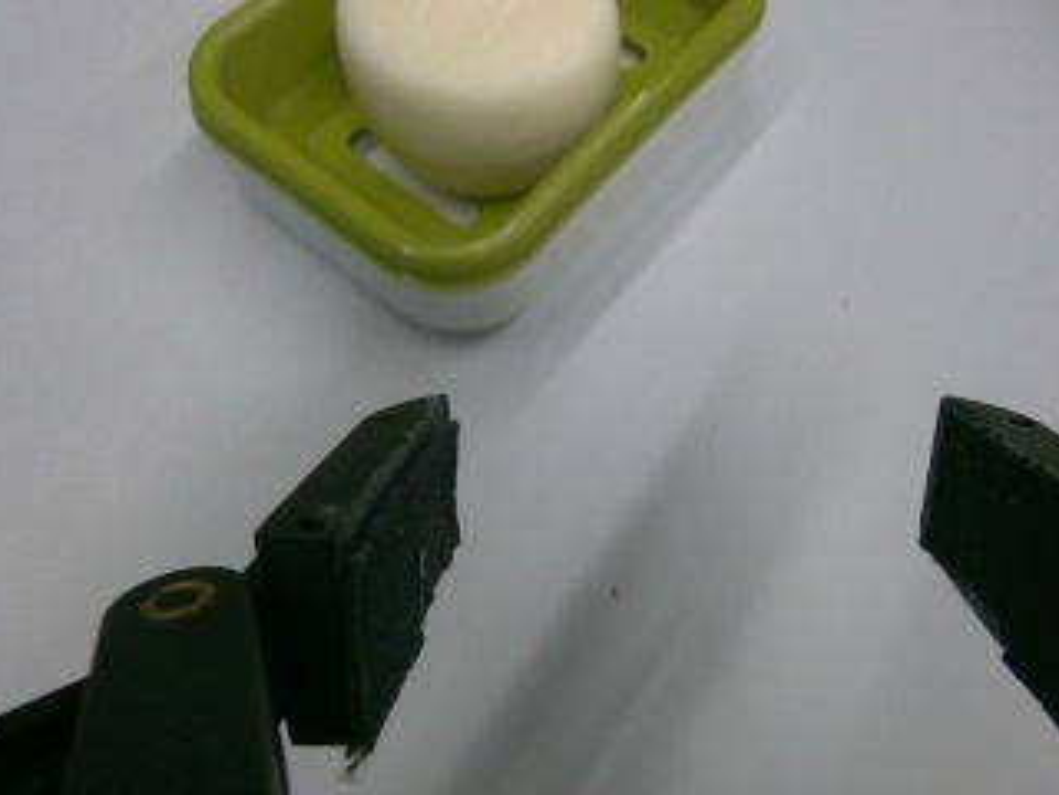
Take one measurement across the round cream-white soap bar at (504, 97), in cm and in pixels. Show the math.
Real span ≈ 5.6 cm
Endpoints: (355, 97), (610, 97)
Span in the image = 610 − 355 = 255 px
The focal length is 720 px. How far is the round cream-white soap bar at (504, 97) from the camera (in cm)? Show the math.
Depth = focal length × real span / span in the image = 720 × 5.6 / 255 = 15.8 cm
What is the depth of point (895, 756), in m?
0.157
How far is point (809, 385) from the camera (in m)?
0.187
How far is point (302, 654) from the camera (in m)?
0.067
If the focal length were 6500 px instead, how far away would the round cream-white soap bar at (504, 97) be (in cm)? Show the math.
Depth = focal length × real span / span in the image = 6500 × 5.6 / 255 = 142.7 cm
